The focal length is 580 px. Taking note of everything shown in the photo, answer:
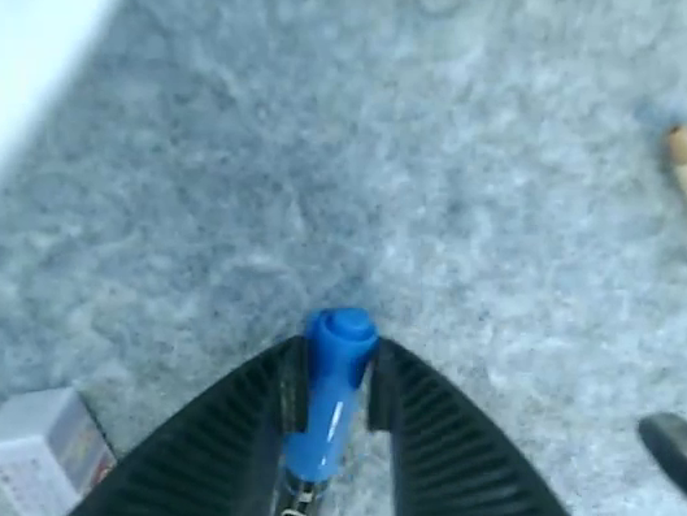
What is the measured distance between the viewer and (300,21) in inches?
3.91

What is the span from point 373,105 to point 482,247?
0.04 meters

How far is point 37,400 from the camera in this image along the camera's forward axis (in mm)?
135

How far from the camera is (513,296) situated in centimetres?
12.3

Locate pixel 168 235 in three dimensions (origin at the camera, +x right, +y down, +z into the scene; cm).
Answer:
(-3.5, -0.4, 11.9)

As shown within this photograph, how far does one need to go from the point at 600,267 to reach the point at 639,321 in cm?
1.7

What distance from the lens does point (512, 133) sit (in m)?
0.11

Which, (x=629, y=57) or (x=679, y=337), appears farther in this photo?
(x=679, y=337)

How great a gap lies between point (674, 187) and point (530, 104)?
0.110 feet

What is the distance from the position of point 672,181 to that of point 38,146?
0.395 ft

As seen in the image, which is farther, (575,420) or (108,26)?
(575,420)

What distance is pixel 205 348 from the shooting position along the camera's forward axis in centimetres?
13.1

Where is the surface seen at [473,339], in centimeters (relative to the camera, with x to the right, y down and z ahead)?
(2.9, 1.8, 12.9)

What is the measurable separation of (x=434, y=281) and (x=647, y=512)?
0.297 feet

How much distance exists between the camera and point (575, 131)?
0.11 m

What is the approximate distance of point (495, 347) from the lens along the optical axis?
12.9 centimetres

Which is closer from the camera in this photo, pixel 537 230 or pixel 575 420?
pixel 537 230

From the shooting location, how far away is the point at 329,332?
0.12 m

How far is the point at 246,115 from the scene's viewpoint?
10.7cm

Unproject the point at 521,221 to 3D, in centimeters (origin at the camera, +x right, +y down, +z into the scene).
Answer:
(3.5, -0.7, 11.5)

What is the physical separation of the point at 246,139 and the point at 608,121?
66 mm
